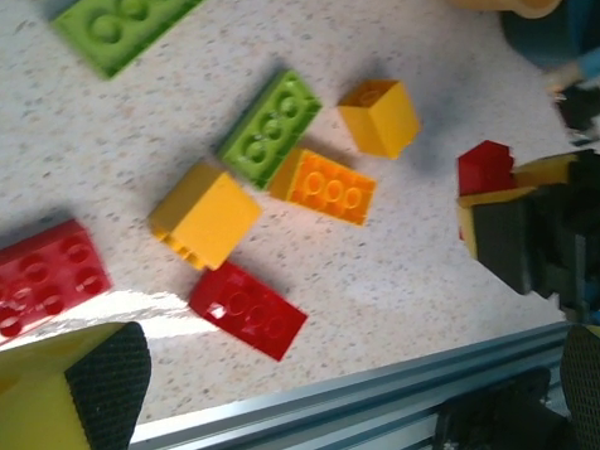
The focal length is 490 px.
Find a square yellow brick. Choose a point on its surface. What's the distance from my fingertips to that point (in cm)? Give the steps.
Where the fingertips would meet: at (354, 349), depth ≈ 9.3 cm
Square yellow brick: at (206, 214), depth ≈ 23.1 cm
Ahead = object depth - fingertip depth = 23.1 - 9.3 = 13.8 cm
Right of the fingertips ≈ -6.8 cm
Down from the fingertips ≈ -1.3 cm
Distance = sqrt(ahead^2 + right^2 + down^2) = sqrt(13.8^2 + (-6.8)^2 + (-1.3)^2) = 15.4 cm
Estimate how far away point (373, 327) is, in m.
0.37
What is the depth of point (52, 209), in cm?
21.6
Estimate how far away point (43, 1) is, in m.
0.20
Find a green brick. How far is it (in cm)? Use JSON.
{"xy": [119, 19], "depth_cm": 21.2}
